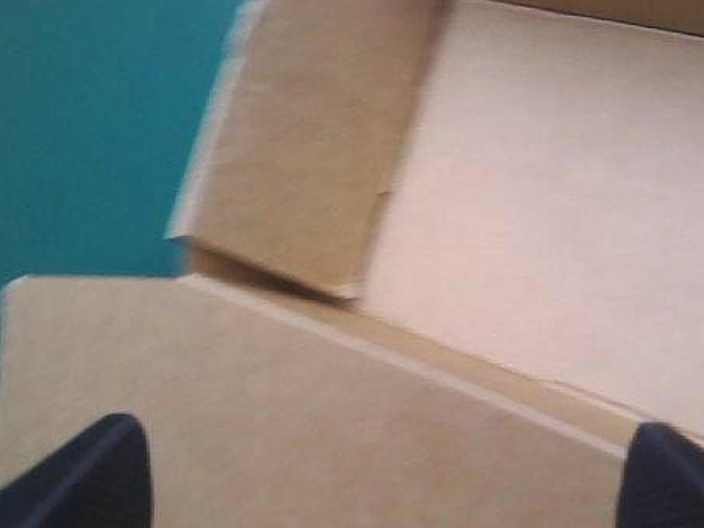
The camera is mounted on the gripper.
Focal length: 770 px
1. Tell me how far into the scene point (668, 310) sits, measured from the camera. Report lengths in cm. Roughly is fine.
Looks like 33 centimeters.
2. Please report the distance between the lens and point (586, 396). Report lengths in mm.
340 millimeters, roughly.
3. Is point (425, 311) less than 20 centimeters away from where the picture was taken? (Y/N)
N
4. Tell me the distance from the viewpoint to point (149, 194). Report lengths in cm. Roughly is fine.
Maybe 45 centimeters.
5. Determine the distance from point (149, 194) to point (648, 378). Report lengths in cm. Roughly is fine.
Just about 29 centimeters.
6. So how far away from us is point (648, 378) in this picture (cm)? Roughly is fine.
That's 33 centimeters.
